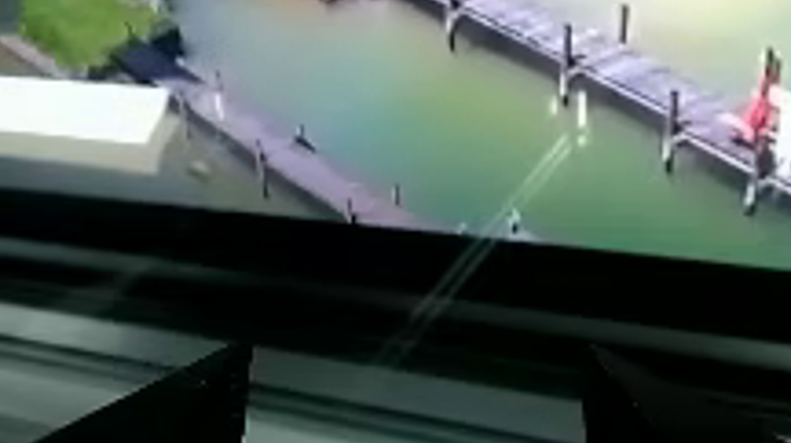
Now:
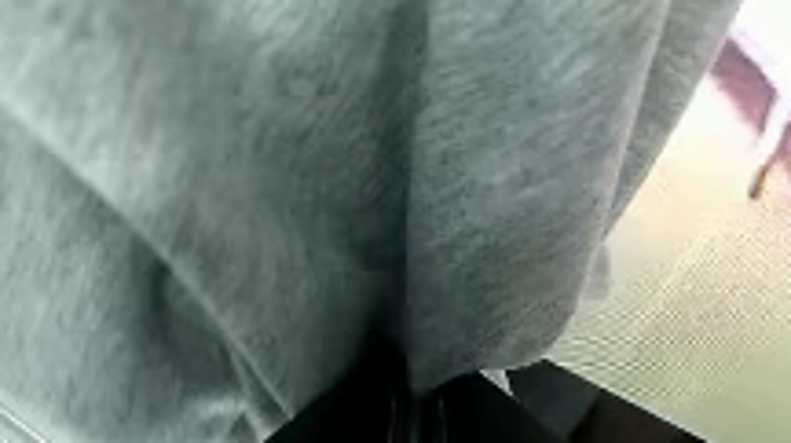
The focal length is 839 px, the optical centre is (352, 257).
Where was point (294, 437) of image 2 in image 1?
on the gripper
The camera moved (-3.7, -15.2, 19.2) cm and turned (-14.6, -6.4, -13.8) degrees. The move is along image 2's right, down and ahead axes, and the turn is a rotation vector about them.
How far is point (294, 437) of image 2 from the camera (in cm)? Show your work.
Match in image 1: it moves with the camera, so can't triangulate
Depth by eye: about 12.7 cm
